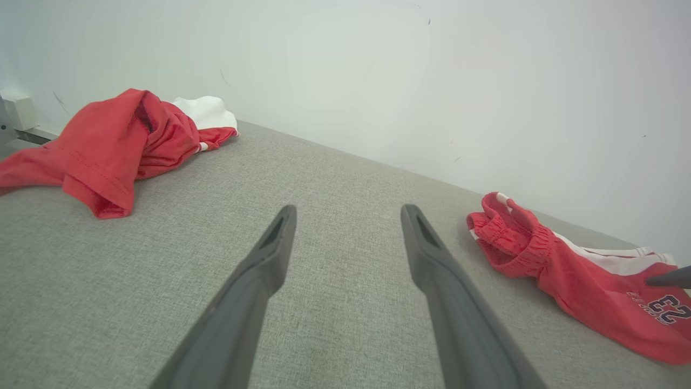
The direct distance between the surface at (387, 224) and the surface at (486, 124) works out to 445 mm.
The direct distance between the surface at (292, 65) and the surface at (334, 207) works out to 427 mm.
The direct distance between the surface at (545, 317) and the surface at (541, 279) works out to 41 mm.
Along the camera's viewing axis, the surface at (249, 298) is 67 mm out.
Measured from the camera, the closer of the surface at (541, 279) and the surface at (486, 124) is the surface at (541, 279).
The distance between the lens and the surface at (334, 207) is 306 mm.
